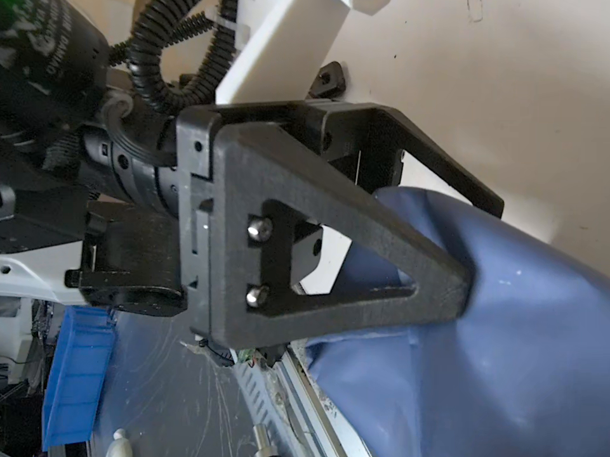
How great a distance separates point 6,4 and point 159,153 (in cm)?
6.3

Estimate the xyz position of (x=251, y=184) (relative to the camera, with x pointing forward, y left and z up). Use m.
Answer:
(0.126, 0.013, 0.011)

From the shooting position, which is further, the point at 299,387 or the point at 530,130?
the point at 299,387

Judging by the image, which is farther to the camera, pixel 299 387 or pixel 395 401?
pixel 299 387

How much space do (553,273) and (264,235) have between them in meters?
0.082

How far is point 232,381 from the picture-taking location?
47.6 cm

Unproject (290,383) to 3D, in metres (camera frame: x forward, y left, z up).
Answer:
(0.396, 0.010, -0.133)

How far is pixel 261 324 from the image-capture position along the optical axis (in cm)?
13.7

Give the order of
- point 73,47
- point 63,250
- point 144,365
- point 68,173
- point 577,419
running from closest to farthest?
point 577,419 → point 73,47 → point 68,173 → point 63,250 → point 144,365

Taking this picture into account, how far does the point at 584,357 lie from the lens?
8.7cm

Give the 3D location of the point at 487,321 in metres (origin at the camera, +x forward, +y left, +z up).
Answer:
(0.110, -0.051, -0.024)

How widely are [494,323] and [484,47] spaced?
22.9 cm

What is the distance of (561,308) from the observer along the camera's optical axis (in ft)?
0.310

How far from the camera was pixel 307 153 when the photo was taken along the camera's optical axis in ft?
0.433

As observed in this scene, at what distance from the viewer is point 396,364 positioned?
0.418 feet

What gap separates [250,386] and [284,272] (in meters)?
0.332

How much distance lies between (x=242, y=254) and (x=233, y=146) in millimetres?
29

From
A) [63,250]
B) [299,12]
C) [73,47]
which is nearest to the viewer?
[299,12]

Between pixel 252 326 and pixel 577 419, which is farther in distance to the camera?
pixel 252 326

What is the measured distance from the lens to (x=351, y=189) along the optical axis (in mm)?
126

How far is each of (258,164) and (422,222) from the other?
0.174ft

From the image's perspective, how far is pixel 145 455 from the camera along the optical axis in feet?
2.095

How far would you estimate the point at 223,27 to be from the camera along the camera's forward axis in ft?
0.607
